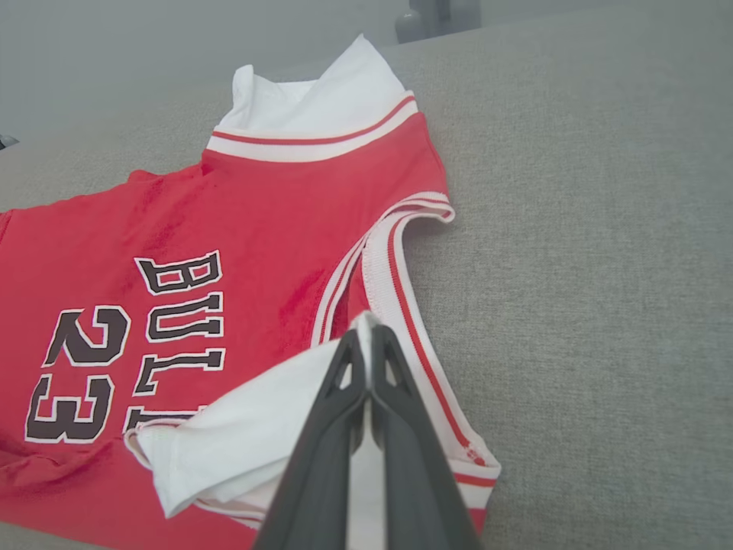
how far away is the spot at pixel (654, 442) from the camera in this shot
about 13.7 centimeters
depth of the spot at pixel (25, 39)
about 62.3 centimeters
How far apart, point to point, are the spot at pixel (174, 179) and the spot at pixel (551, 323)?
about 27.8 centimeters
